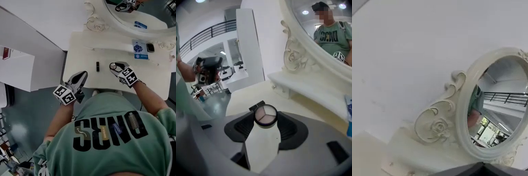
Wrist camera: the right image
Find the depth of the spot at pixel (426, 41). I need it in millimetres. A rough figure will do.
434 mm.
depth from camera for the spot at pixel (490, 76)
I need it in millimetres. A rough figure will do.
471 mm.
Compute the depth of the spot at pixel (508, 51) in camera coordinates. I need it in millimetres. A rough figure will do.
444 mm.
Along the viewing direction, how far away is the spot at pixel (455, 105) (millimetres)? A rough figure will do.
398 mm.
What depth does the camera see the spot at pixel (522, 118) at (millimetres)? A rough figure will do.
511 mm.
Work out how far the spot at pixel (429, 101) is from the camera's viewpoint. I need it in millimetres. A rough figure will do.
427 mm.
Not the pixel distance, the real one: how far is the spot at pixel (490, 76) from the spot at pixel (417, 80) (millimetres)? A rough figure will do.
334 mm.
